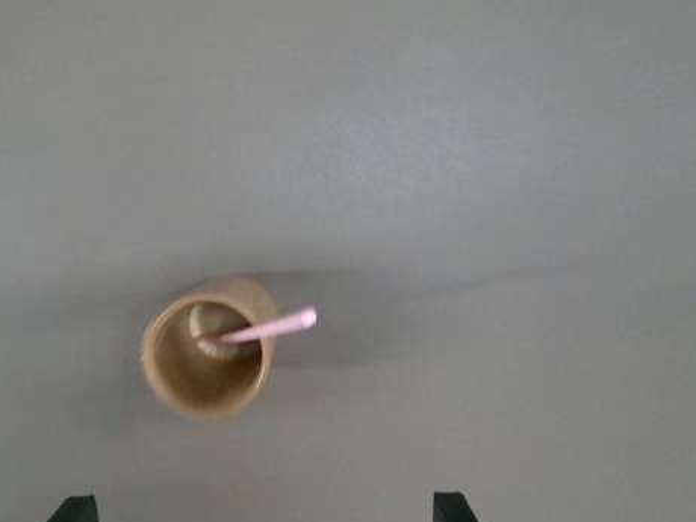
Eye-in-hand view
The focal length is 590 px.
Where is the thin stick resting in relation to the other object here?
The pink stick is standing in the brown cup, leaning out over its rim.
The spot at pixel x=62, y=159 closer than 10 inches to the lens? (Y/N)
N
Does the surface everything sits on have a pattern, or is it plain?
Plain grey, no pattern
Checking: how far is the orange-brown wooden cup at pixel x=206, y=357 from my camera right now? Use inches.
Depth: 18.5 inches.
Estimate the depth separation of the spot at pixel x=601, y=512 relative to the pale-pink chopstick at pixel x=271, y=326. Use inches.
The spot at pixel x=601, y=512 is 5.7 inches farther back.
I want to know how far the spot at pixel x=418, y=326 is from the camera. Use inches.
The depth is 19.7 inches.
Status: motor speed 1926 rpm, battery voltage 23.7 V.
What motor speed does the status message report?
The reported motor speed is 1926 rpm.
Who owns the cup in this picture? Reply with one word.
Unknown
